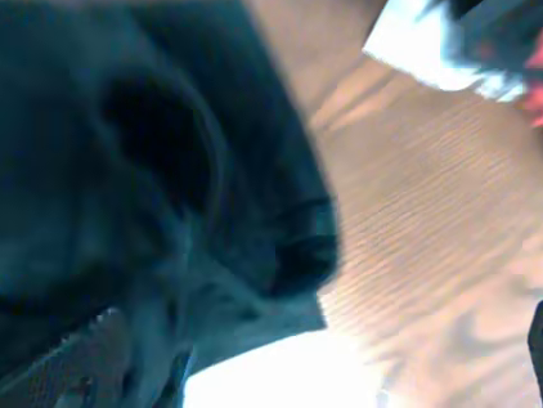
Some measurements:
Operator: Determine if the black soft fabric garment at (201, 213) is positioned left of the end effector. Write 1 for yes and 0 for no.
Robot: 1
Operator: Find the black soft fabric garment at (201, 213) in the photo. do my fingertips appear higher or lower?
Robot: lower
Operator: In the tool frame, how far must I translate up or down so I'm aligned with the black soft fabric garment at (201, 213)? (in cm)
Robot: 6.7 cm down
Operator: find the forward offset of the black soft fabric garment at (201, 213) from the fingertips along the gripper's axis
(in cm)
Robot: 16.1 cm
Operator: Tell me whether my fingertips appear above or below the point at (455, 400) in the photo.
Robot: above
